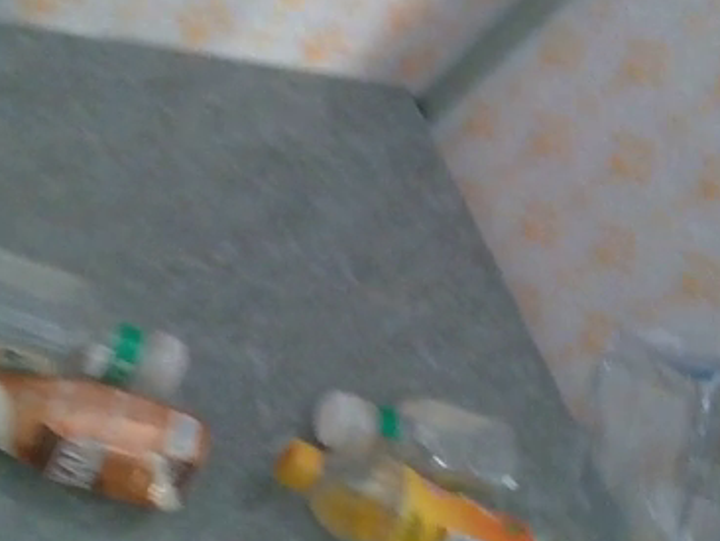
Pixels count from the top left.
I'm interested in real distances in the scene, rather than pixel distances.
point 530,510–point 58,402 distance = 0.432 metres
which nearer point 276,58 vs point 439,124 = point 276,58
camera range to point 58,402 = 0.408 metres
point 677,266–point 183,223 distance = 0.477 metres
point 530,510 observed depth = 0.675 metres
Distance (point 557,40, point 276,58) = 0.305 metres
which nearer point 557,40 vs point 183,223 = point 183,223
